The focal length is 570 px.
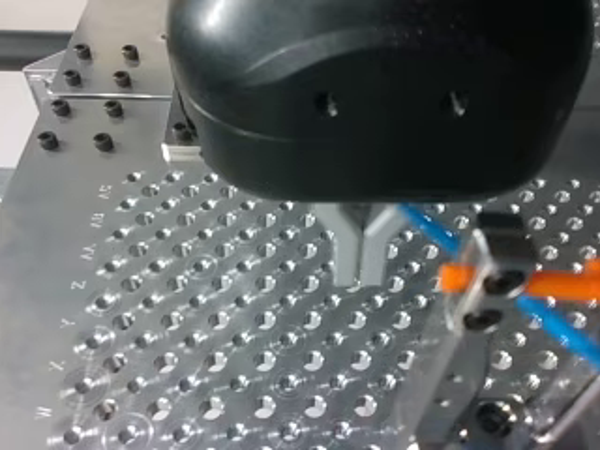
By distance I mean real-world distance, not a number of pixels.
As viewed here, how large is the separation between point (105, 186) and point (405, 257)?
158mm

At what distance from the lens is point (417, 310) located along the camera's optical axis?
0.834 ft

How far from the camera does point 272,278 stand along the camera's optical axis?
0.264 m

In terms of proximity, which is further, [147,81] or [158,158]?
[147,81]

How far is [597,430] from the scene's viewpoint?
219 mm

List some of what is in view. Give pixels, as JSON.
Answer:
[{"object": "cable", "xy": [589, 345]}]

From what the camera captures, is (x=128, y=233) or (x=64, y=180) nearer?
(x=128, y=233)

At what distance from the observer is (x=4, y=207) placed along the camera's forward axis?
0.287 metres

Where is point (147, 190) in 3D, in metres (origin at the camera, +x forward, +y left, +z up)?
(0.301, 0.080, 0.018)

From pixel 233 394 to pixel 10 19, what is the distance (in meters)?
0.381

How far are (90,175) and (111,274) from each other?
69 mm

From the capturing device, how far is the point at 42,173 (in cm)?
30.5

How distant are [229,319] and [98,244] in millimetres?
77

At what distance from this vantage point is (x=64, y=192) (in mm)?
296

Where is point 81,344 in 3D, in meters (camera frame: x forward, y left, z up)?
(0.238, 0.090, -0.049)

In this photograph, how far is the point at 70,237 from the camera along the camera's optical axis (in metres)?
0.276

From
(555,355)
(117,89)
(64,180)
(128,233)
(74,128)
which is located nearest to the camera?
(555,355)

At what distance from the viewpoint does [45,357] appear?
0.233 meters
